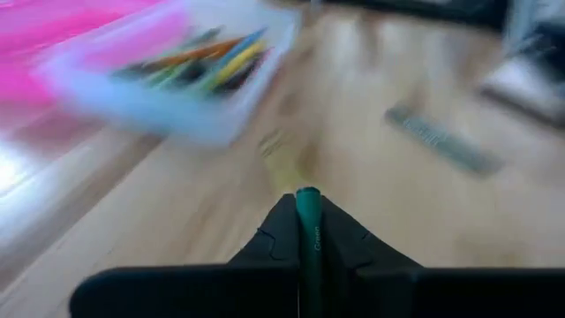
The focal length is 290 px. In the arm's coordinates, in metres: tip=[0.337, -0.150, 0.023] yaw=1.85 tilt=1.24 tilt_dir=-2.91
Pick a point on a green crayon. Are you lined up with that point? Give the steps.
Green crayon: at (308, 238)
Spot straight below the gripper: (296, 266)
Gap right in the picture ≈ -0.005 m (measured in the arm's xy plane; from this camera angle, the point appears right of the landing spot)
Gap up in the picture ≈ -0.024 m (measured in the arm's xy plane; from this camera angle, the point appears above the landing spot)
Picture right, in the arm's axes = (cos(yaw), sin(yaw)) = (cos(1.85), sin(1.85)) = (-0.276, 0.961)
Picture up, in the arm's axes = (-sin(yaw), cos(yaw)) = (-0.961, -0.276)
Move = gap right × picture right + gap up × picture up = -0.005 × (-0.276, 0.961) + (-0.024) × (-0.961, -0.276) = (0.024, 0.002) m
Goal = tip + move = (0.337, -0.150) + (0.024, 0.002) = (0.361, -0.148) m
Length of the move = √(0.024² + 0.002²) = 0.024 m
Lined up (within 0.02 m)? 0.024 ≥ 0.02, so no
